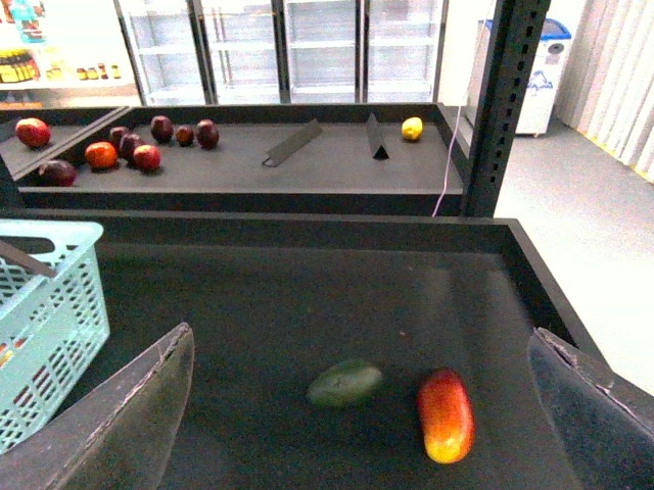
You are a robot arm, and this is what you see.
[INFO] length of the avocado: 9 centimetres
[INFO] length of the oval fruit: 11 centimetres
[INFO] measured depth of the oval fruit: 46 centimetres
